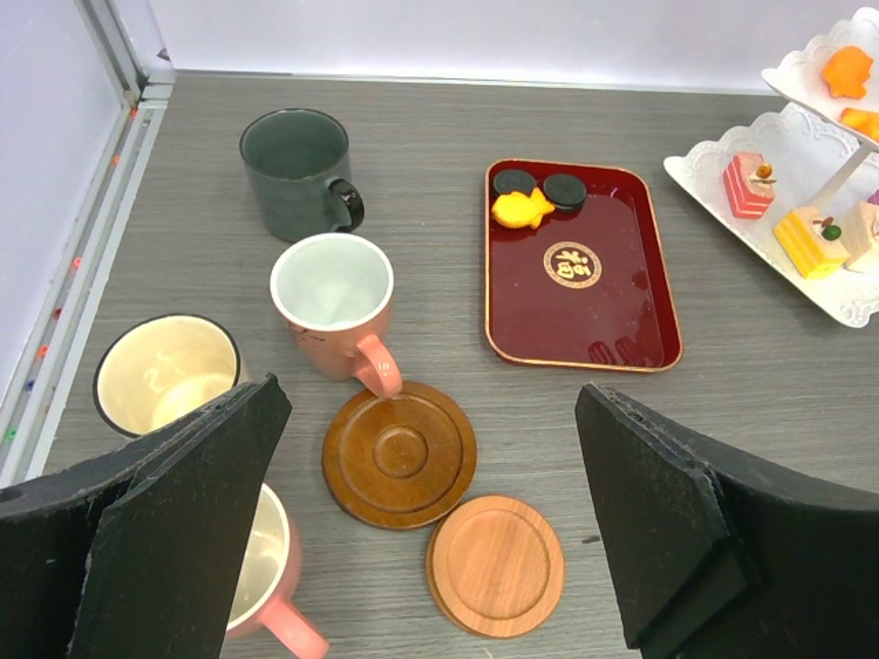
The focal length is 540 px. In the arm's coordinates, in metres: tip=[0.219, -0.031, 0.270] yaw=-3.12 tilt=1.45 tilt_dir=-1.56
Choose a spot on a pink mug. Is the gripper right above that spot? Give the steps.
Pink mug: at (331, 284)
Spot straight below the gripper: (411, 563)
Error right in the picture: about -0.065 m
Error up in the picture: about 0.188 m
Picture right, in the arm's axes = (cos(yaw), sin(yaw)) = (cos(-3.12), sin(-3.12)) = (-1.000, -0.022)
Picture up, in the arm's axes = (-sin(yaw), cos(yaw)) = (0.022, -1.000)
Move = error right * picture right + error up * picture up = -0.065 * (-1.000, -0.022) + 0.188 * (0.022, -1.000) = (0.069, -0.187) m
New position = tip + move = (0.219, -0.031) + (0.069, -0.187) = (0.288, -0.218) m
Length of the move = sqrt(0.069^2 + (-0.187)^2) = 0.199 m
Lined up (within 0.02 m)? 0.199 >= 0.02, so no
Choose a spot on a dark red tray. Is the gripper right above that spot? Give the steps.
Dark red tray: at (602, 316)
Spot straight below the gripper: (411, 563)
Error right in the picture: about 0.166 m
Error up in the picture: about 0.205 m
Picture right, in the arm's axes = (cos(yaw), sin(yaw)) = (cos(-3.12), sin(-3.12)) = (-1.000, -0.022)
Picture up, in the arm's axes = (-sin(yaw), cos(yaw)) = (0.022, -1.000)
Move = error right * picture right + error up * picture up = 0.166 * (-1.000, -0.022) + 0.205 * (0.022, -1.000) = (-0.161, -0.209) m
New position = tip + move = (0.219, -0.031) + (-0.161, -0.209) = (0.058, -0.240) m
Length of the move = sqrt((-0.161)^2 + (-0.209)^2) = 0.264 m
Lined up (within 0.02 m)? 0.264 >= 0.02, so no
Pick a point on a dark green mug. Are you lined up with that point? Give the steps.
Dark green mug: at (294, 150)
Spot straight below the gripper: (411, 563)
Error right in the picture: about -0.114 m
Error up in the picture: about 0.342 m
Picture right, in the arm's axes = (cos(yaw), sin(yaw)) = (cos(-3.12), sin(-3.12)) = (-1.000, -0.022)
Picture up, in the arm's axes = (-sin(yaw), cos(yaw)) = (0.022, -1.000)
Move = error right * picture right + error up * picture up = -0.114 * (-1.000, -0.022) + 0.342 * (0.022, -1.000) = (0.122, -0.339) m
New position = tip + move = (0.219, -0.031) + (0.122, -0.339) = (0.341, -0.370) m
Length of the move = sqrt(0.122^2 + (-0.339)^2) = 0.360 m
Lined up (within 0.02 m)? 0.360 >= 0.02, so no
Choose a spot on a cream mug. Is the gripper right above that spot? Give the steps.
Cream mug: at (172, 363)
Spot straight below the gripper: (411, 563)
Error right in the picture: about -0.170 m
Error up in the picture: about 0.122 m
Picture right, in the arm's axes = (cos(yaw), sin(yaw)) = (cos(-3.12), sin(-3.12)) = (-1.000, -0.022)
Picture up, in the arm's axes = (-sin(yaw), cos(yaw)) = (0.022, -1.000)
Move = error right * picture right + error up * picture up = -0.170 * (-1.000, -0.022) + 0.122 * (0.022, -1.000) = (0.173, -0.118) m
New position = tip + move = (0.219, -0.031) + (0.173, -0.118) = (0.392, -0.149) m
Length of the move = sqrt(0.173^2 + (-0.118)^2) = 0.209 m
Lined up (within 0.02 m)? 0.209 >= 0.02, so no
